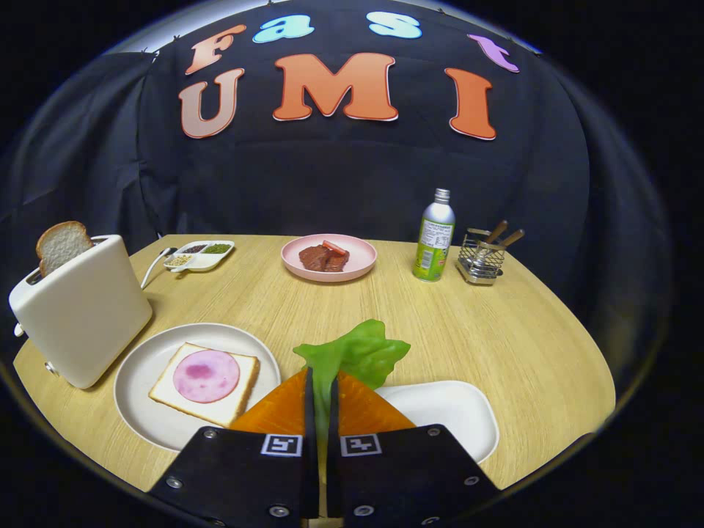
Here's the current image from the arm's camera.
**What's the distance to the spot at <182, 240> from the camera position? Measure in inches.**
roughly 26 in

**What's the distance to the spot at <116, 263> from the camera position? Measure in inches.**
roughly 8 in

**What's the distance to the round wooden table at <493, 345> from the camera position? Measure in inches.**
roughly 12 in

